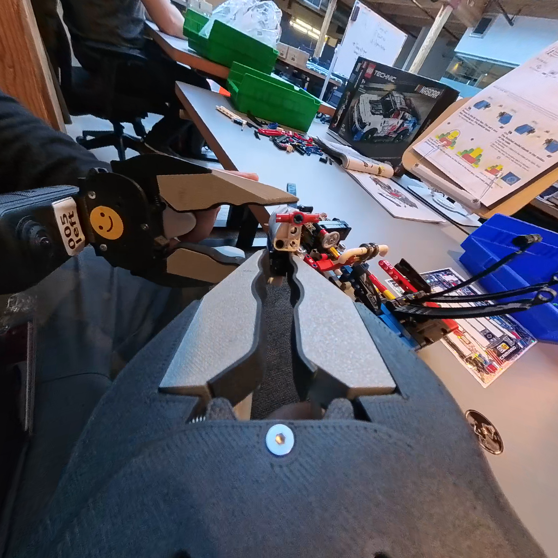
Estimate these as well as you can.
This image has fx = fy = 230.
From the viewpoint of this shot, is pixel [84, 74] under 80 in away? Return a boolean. true
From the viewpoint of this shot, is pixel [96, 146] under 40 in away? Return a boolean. false
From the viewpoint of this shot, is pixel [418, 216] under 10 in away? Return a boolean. false
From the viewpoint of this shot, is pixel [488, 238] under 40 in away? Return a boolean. true
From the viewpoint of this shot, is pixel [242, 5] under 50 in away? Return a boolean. true
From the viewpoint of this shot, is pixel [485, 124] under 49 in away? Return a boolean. true
